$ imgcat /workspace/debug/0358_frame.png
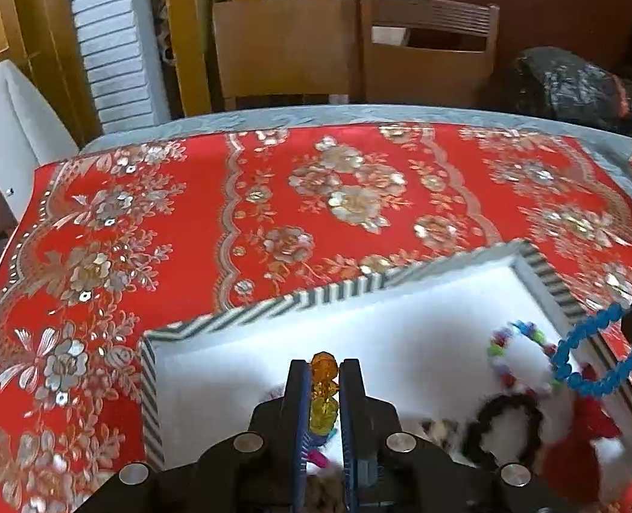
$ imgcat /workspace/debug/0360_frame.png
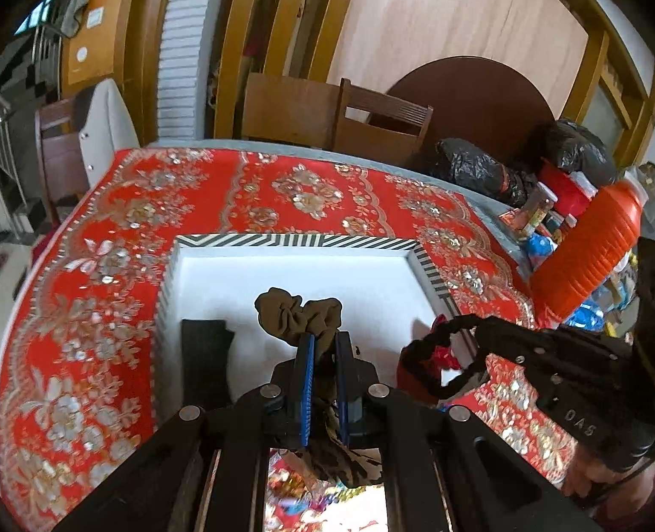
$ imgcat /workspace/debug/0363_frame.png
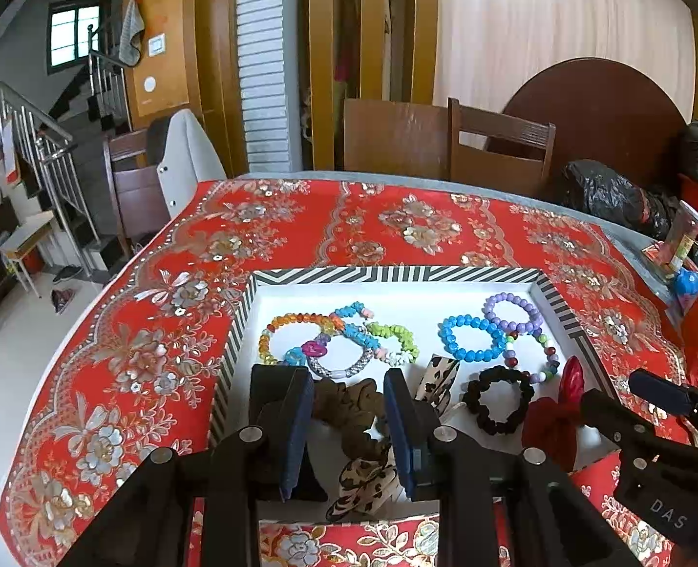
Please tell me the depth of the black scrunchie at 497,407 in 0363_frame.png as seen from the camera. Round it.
8 in.
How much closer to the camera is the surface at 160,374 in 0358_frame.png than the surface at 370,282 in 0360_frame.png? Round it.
4 in.
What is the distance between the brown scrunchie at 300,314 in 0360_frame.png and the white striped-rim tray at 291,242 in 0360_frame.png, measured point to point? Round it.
8 in.
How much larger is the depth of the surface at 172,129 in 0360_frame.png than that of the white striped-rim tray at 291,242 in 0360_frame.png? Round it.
22 in.
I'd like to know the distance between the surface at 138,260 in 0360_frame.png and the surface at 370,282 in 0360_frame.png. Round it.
12 in.
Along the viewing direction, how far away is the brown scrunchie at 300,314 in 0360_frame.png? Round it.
5 in.
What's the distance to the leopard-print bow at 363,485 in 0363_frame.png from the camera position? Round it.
5 in.
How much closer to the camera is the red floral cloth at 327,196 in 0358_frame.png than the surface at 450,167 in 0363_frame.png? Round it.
19 in.
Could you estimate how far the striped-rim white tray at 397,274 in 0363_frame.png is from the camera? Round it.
12 in.
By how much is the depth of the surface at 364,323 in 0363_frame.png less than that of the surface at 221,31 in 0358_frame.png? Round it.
20 in.
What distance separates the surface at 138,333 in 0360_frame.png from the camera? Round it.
8 in.
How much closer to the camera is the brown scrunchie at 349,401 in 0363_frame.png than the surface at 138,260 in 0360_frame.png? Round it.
3 in.
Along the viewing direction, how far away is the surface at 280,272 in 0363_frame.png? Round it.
12 in.
